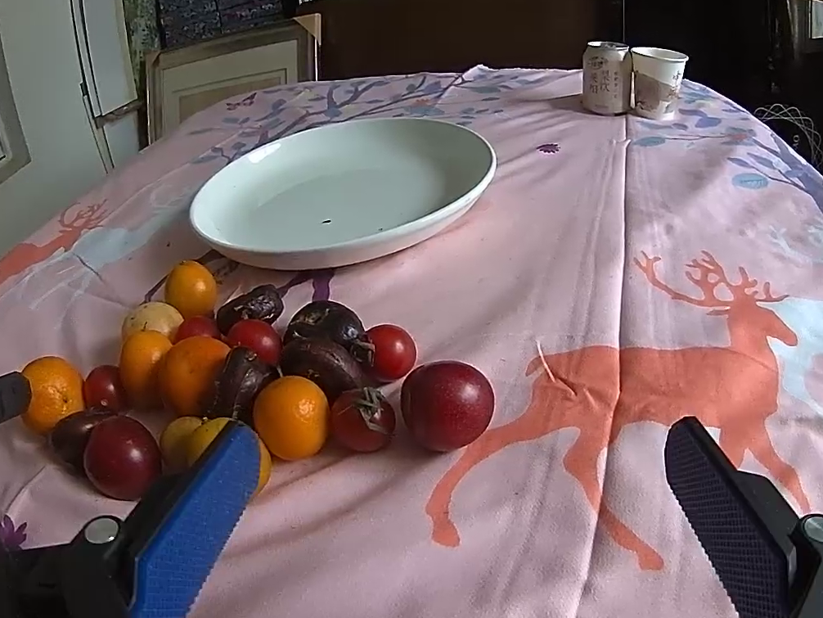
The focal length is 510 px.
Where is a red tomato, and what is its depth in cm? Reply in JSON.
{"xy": [364, 420], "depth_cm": 20.1}
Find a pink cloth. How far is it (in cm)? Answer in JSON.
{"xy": [405, 616], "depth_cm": 14.2}
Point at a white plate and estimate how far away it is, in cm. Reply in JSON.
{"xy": [355, 191], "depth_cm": 42.7}
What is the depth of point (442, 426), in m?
0.20
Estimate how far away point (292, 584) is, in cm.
15.2
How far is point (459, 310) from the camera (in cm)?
29.9
